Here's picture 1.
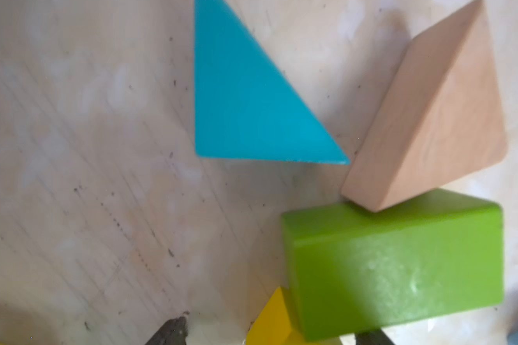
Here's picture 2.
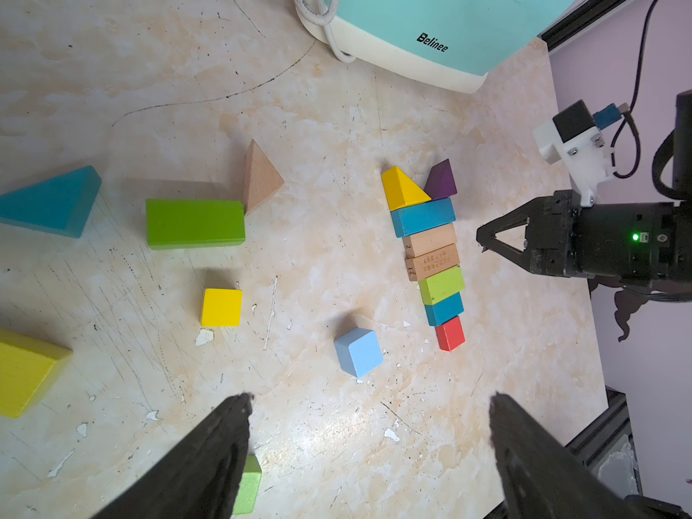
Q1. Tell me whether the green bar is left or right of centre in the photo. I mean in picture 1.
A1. right

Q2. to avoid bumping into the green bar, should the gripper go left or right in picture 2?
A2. right

